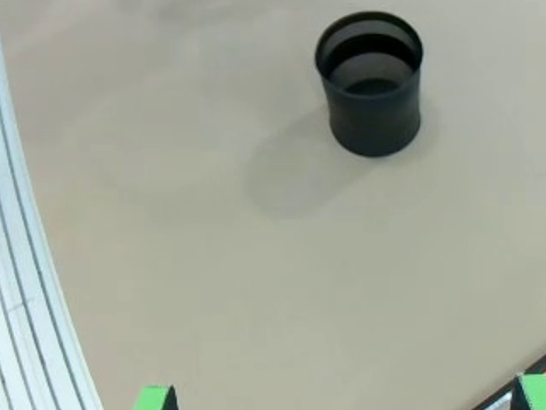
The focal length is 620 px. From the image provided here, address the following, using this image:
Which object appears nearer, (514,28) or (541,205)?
(541,205)

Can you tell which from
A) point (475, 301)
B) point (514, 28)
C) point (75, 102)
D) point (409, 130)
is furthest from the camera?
point (75, 102)

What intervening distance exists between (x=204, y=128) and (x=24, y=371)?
36.0cm

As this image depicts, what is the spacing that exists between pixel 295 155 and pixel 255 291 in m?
0.126

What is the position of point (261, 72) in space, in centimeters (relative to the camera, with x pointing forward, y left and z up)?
(58.7, 1.3, 12.8)

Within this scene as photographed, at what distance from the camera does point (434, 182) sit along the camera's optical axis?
0.509 meters

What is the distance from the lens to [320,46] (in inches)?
18.55

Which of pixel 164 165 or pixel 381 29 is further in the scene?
pixel 164 165

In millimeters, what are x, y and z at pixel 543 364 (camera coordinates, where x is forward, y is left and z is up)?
(427, -204, -122)

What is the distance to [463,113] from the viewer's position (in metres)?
0.528

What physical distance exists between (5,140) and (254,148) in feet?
1.402

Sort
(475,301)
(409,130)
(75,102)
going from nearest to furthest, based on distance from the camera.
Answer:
(475,301) < (409,130) < (75,102)

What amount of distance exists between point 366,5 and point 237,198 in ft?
0.777

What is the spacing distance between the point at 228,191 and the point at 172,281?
93mm

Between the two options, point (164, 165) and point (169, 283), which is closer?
point (169, 283)

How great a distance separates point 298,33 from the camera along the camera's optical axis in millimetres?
598

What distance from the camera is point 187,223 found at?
54.0 centimetres

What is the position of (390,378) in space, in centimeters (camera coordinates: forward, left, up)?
(45.5, -8.9, -13.3)

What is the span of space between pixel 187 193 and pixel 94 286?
11.9cm

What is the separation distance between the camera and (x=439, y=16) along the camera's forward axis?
0.575 metres

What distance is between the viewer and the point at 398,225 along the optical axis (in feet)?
1.642

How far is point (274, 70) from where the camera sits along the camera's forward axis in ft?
1.921

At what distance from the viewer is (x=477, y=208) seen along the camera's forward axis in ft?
1.616
